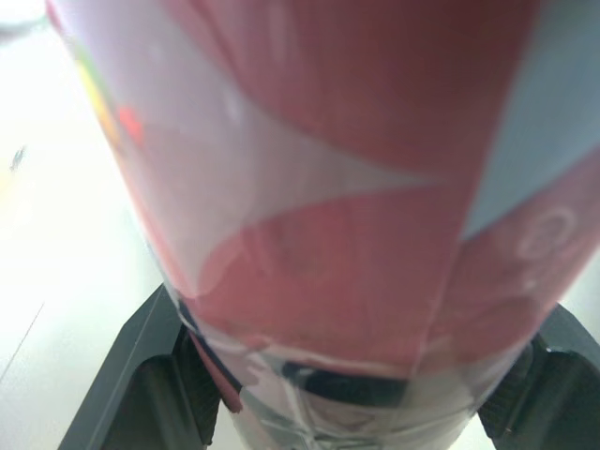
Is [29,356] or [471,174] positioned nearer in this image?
[471,174]

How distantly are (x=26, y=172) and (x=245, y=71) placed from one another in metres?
0.256

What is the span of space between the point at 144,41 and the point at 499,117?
50mm

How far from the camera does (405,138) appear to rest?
49 millimetres

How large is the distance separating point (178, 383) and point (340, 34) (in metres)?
0.060

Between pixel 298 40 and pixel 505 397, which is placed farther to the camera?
pixel 505 397

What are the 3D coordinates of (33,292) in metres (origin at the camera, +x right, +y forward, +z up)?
(-0.139, 0.189, -0.035)

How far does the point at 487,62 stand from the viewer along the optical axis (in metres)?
0.046

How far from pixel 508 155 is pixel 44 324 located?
208mm

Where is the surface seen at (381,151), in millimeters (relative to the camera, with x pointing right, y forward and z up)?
(11, 50, 10)

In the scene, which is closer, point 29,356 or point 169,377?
point 169,377

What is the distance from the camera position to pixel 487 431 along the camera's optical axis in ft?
0.228

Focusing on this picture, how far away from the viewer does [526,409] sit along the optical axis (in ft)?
0.207

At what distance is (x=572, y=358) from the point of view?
2.25 inches

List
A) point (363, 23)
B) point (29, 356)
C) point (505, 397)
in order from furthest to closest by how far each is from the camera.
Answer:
point (29, 356), point (505, 397), point (363, 23)

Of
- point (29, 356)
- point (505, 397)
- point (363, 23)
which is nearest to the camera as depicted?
point (363, 23)

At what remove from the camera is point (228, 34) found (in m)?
0.046

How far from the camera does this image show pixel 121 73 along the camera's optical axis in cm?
5.4

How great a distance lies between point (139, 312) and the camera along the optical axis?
0.069 metres

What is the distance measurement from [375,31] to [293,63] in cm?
1.0

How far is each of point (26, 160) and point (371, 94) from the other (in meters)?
0.276

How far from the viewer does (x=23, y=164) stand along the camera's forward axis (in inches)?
9.53

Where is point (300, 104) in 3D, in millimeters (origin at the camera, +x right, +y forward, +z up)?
(0, 48, 16)
